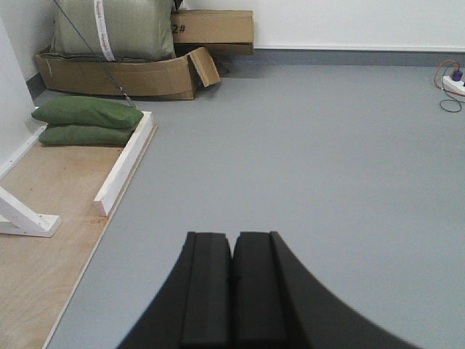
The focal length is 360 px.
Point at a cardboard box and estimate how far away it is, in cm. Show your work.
Pixel: (171, 79)
Endpoints: (42, 75), (217, 73)
Size in pixels = sqrt((217 - 42)**2 + (75 - 73)**2) = 175 px
Actual size ~ 102.8 cm
Depth = focal length * actual size / size in pixels = 360 * 102.8 / 175 = 211.5 cm
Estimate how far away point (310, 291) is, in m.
0.10
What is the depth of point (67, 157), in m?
1.66
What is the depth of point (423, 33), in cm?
231.4
